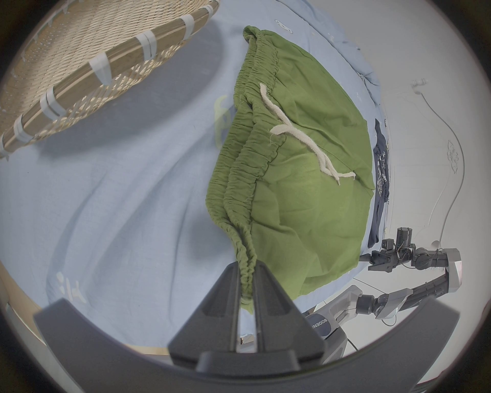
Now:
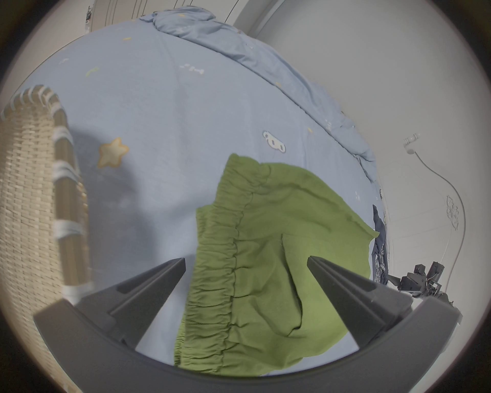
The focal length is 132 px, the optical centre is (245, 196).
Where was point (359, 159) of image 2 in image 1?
[363, 79]
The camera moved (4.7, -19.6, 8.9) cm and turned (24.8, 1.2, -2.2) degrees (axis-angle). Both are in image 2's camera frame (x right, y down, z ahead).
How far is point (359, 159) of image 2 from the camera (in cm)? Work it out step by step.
Same point in image 1: (363, 79)
Lens distortion: too large to triangulate
Estimated depth ≈ 59.8 cm
